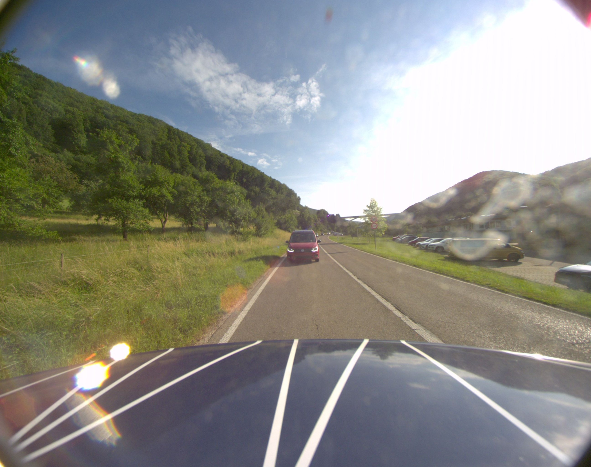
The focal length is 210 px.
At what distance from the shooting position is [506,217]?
44238 mm

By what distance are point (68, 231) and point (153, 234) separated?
611 cm

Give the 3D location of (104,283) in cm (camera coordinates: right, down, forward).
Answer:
(-598, 148, 646)

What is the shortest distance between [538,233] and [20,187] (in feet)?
147

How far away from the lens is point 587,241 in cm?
1899

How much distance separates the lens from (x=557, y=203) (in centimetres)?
2371

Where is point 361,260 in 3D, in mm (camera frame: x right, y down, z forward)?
(3860, 1431, 12260)

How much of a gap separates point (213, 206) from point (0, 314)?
23256 millimetres

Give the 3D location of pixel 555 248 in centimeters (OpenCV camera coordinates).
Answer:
(2779, 139, 2233)

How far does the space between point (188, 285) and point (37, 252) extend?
12586mm

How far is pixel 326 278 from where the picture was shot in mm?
7699

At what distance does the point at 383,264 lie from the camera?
1060cm

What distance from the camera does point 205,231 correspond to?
26.5 metres

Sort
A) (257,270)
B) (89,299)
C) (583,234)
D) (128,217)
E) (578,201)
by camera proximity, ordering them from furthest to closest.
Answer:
(578,201)
(583,234)
(128,217)
(257,270)
(89,299)

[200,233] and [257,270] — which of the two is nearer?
[257,270]

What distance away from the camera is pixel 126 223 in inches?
667

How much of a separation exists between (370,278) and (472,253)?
15.9 m

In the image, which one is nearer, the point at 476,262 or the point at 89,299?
the point at 89,299

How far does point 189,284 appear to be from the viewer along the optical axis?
662 centimetres

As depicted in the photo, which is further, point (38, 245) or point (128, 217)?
point (128, 217)

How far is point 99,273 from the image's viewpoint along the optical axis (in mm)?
6967

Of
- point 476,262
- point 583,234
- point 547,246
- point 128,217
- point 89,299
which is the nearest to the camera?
point 89,299

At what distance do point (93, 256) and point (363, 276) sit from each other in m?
14.0
